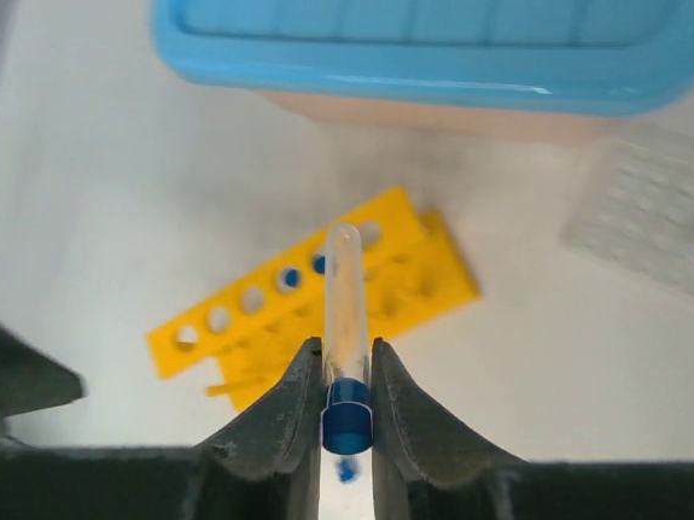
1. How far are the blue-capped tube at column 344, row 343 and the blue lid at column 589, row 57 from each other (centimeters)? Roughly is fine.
About 19 centimeters.
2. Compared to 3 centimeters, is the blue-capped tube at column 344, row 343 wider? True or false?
False.
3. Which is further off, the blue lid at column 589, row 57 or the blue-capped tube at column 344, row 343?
The blue lid.
